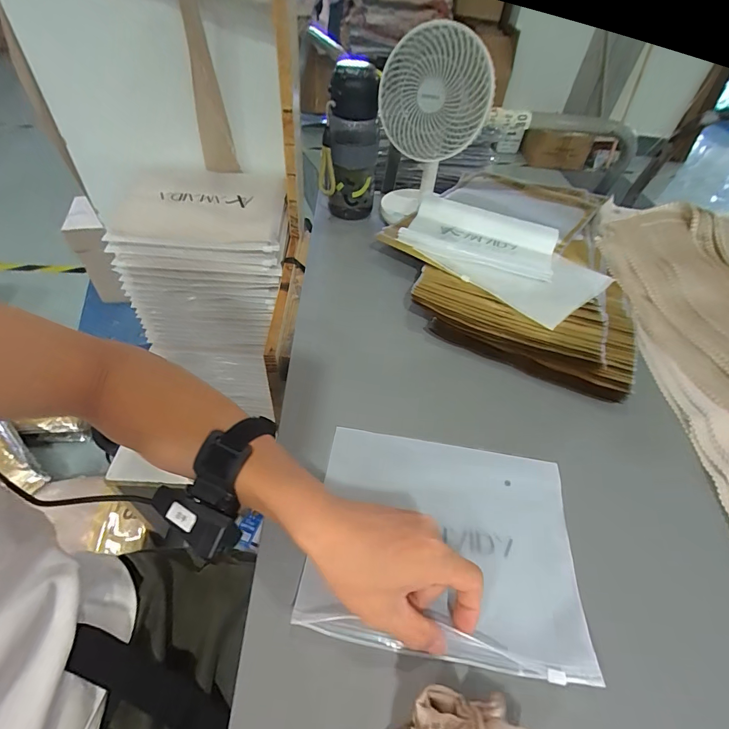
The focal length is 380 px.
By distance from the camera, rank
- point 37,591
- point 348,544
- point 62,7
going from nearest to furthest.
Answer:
point 348,544, point 37,591, point 62,7

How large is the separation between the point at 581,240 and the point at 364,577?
0.621 metres

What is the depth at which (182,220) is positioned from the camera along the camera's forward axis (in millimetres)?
532

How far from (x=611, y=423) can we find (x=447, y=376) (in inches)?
7.54

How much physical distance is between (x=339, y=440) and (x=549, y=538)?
0.211 metres

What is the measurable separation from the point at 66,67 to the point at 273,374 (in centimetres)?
49.8

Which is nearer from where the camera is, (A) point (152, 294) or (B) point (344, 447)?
(B) point (344, 447)

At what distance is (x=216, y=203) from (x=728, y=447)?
0.685m

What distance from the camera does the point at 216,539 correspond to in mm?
278

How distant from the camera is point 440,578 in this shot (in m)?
0.265

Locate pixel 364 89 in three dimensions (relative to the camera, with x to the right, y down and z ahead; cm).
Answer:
(0.0, -37.6, 52.3)

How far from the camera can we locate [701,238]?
613 mm

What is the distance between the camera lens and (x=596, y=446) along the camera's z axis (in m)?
0.444

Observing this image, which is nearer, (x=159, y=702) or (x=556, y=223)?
(x=159, y=702)

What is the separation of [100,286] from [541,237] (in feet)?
3.916

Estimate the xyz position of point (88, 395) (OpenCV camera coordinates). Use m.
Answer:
(-0.203, 0.023, 0.284)

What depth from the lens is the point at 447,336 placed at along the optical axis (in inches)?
19.62

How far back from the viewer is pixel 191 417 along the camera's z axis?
297mm

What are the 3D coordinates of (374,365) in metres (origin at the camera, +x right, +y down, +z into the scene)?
(0.013, 0.002, 0.506)

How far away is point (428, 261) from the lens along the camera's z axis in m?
0.564

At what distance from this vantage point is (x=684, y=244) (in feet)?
2.033

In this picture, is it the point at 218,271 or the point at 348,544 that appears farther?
the point at 218,271

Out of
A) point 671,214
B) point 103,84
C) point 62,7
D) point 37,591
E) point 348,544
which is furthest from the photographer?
point 671,214
